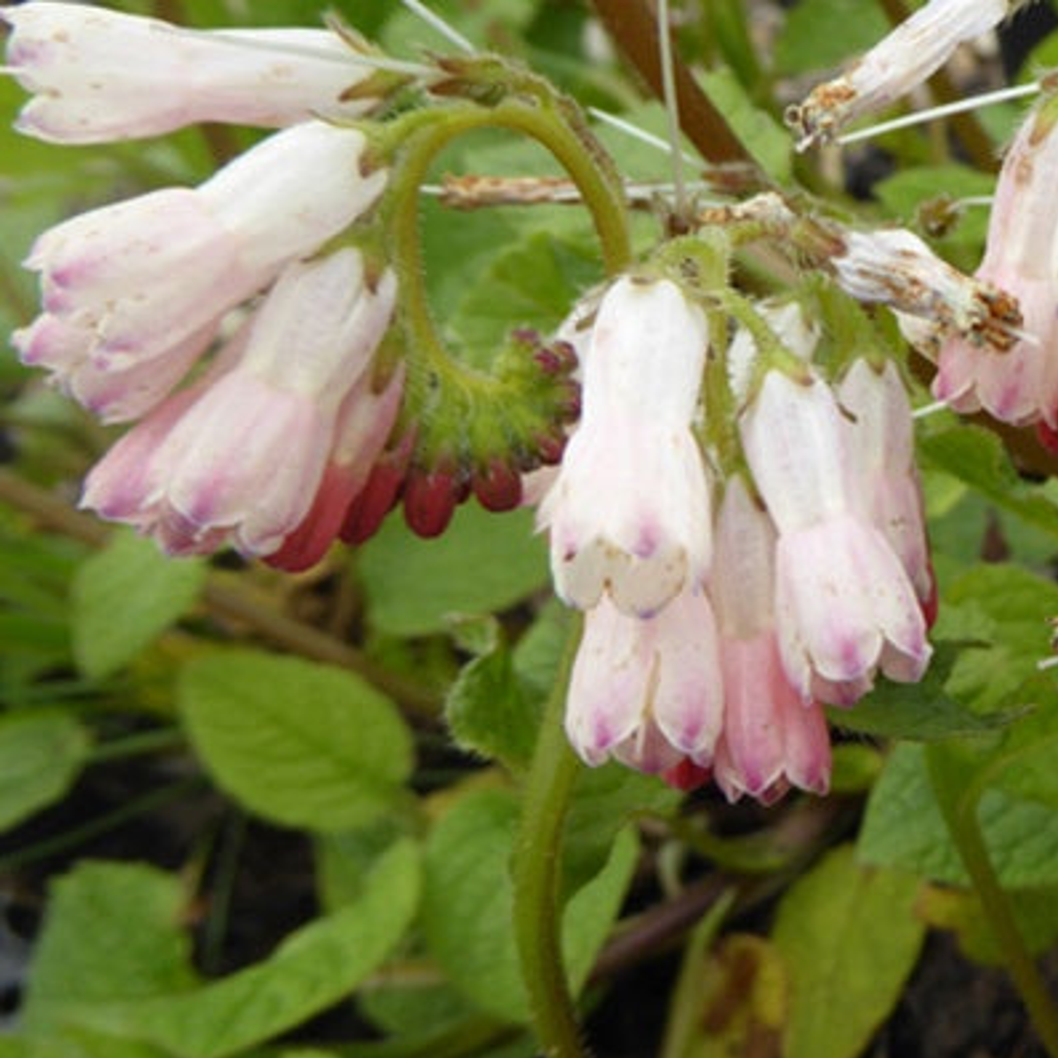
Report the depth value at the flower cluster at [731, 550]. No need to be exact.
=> ~15 centimetres
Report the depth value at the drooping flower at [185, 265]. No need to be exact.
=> ~14 centimetres
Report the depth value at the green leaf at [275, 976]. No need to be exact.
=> ~22 centimetres
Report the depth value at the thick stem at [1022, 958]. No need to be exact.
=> ~19 centimetres
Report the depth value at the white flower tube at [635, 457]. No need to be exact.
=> ~14 centimetres
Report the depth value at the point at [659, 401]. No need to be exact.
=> ~14 centimetres
